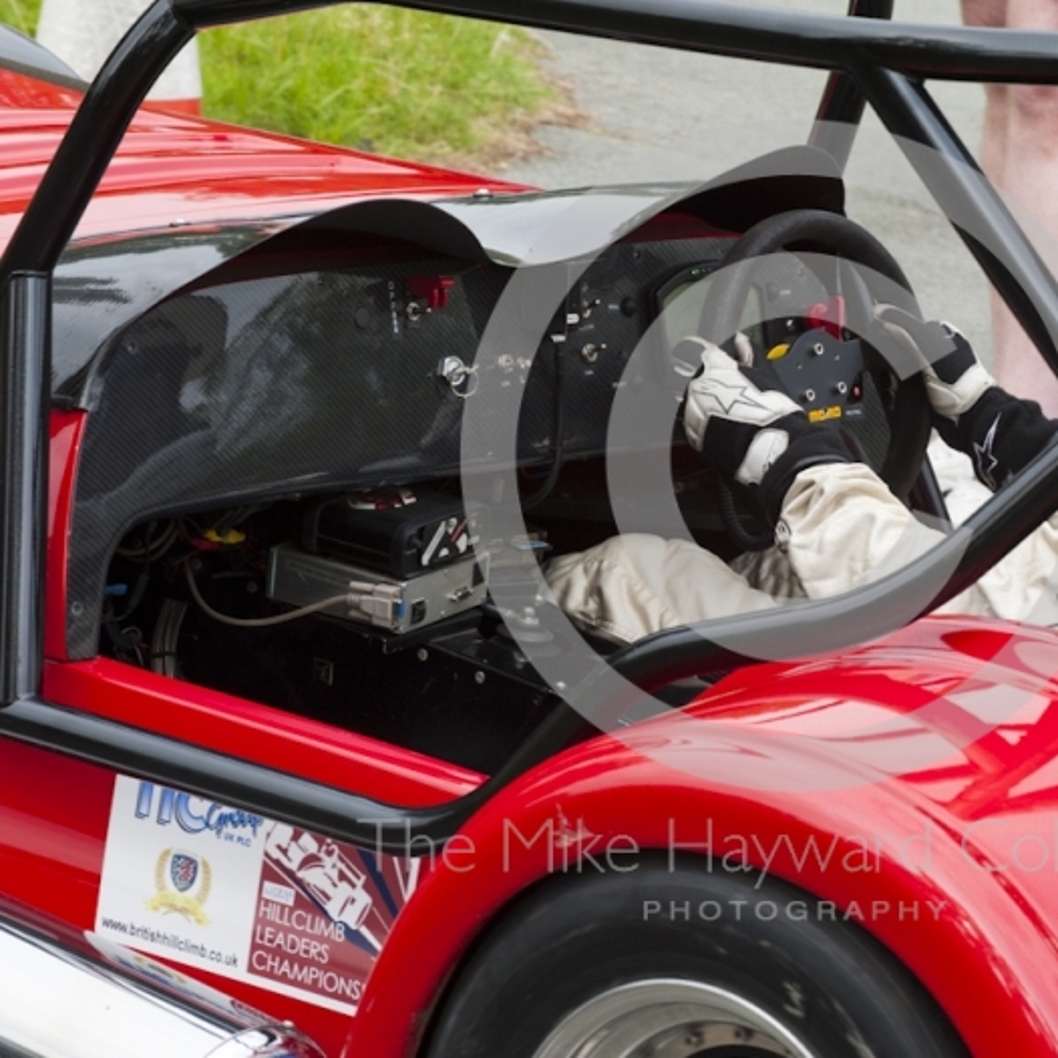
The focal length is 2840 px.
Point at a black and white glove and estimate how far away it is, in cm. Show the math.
Location: (970, 401)
Opposite edges: (888, 304), (1026, 465)
Size in pixels = √((1026 - 888)² + (465 - 304)²) = 212 px
Real size ≈ 18.6 cm
Distance from the camera = focal length · real size / size in pixels = 2840 · 18.6 / 212 = 249.2 cm
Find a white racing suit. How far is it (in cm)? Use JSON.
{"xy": [884, 538], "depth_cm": 222.9}
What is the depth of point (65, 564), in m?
2.19
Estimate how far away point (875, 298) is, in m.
2.48
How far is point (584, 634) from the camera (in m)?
2.34
